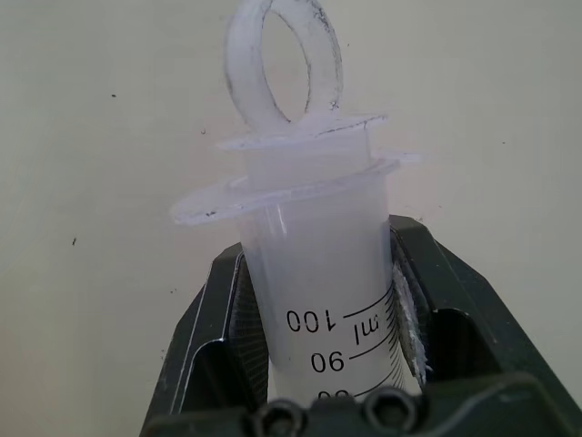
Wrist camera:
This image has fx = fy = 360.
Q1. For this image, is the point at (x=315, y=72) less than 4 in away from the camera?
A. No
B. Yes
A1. B.

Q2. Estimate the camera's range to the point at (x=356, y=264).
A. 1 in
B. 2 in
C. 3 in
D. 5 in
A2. C.

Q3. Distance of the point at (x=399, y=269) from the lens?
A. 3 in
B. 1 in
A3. A.

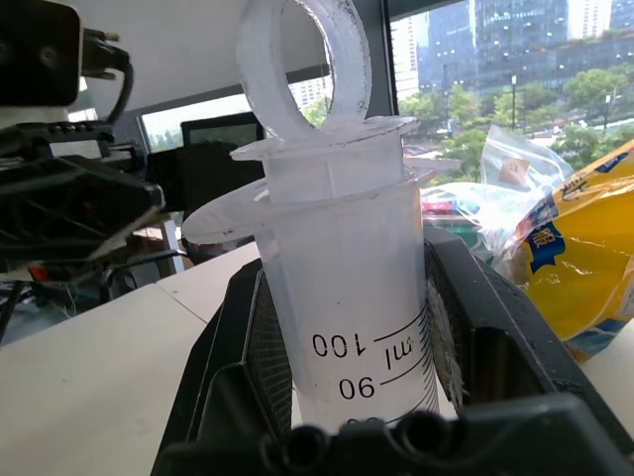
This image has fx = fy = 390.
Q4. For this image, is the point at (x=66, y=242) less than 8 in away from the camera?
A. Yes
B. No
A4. A.

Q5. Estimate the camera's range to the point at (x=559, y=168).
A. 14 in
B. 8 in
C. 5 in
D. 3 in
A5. A.

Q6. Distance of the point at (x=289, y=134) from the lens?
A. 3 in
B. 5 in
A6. A.

